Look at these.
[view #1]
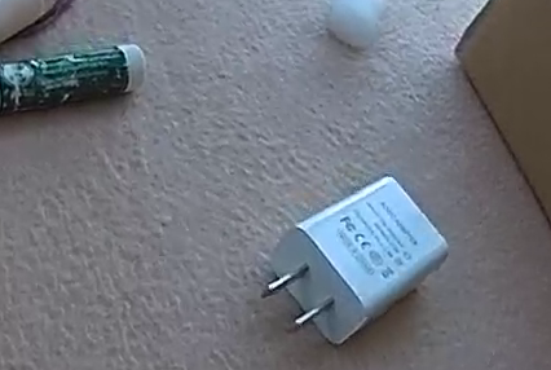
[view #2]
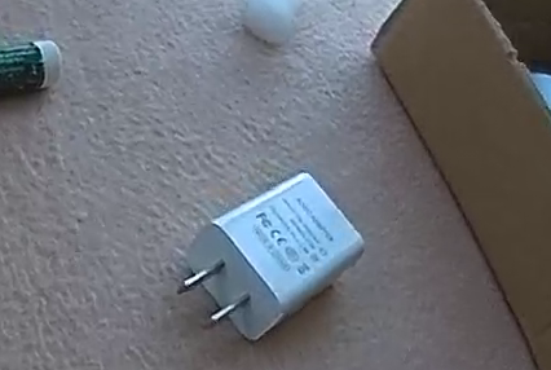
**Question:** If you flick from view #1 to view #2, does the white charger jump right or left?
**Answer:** left

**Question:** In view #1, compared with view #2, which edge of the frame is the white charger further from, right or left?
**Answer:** left

